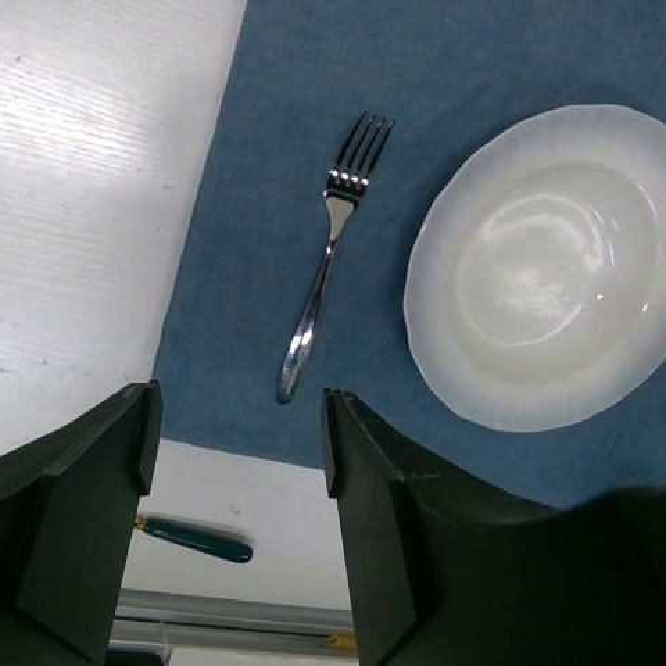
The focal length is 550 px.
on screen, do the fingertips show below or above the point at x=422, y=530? Above
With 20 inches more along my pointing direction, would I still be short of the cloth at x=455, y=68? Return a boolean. False
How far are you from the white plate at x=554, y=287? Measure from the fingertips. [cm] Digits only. 30.8
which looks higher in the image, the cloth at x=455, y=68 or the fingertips The cloth at x=455, y=68
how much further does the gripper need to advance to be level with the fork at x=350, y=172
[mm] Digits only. 204
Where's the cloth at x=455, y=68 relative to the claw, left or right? right
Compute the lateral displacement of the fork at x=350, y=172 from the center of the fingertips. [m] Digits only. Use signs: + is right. 0.059
